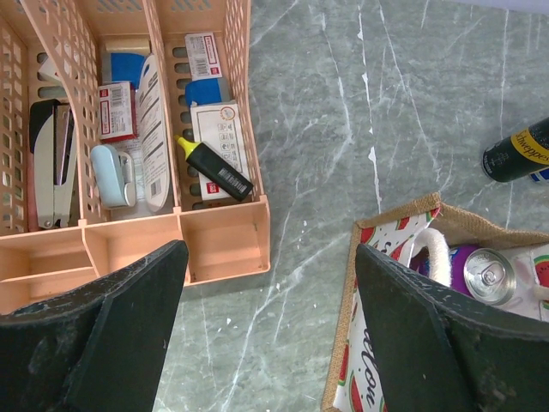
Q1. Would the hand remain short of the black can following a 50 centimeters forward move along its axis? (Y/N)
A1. N

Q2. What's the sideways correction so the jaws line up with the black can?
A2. right by 30.5 centimeters

